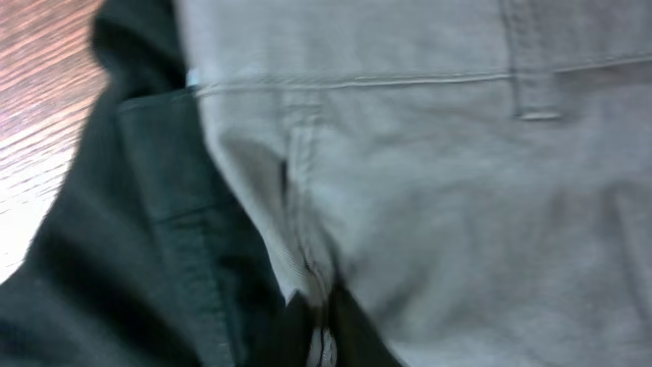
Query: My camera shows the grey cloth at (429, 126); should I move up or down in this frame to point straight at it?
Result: up
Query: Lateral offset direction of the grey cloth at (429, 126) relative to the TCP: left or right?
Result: right
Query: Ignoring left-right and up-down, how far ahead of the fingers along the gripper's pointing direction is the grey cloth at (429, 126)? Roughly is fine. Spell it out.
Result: three centimetres
